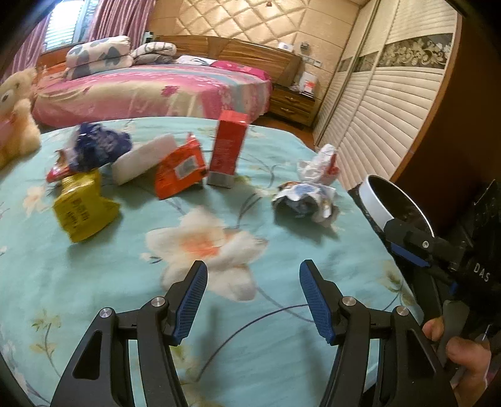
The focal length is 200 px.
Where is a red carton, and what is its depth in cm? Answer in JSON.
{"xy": [234, 123], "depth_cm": 19.7}
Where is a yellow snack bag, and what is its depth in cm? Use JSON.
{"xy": [84, 193], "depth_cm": 12.8}
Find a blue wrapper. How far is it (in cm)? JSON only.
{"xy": [98, 146], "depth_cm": 15.4}
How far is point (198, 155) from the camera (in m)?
0.21
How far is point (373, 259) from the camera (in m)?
0.23
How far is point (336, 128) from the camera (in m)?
1.30
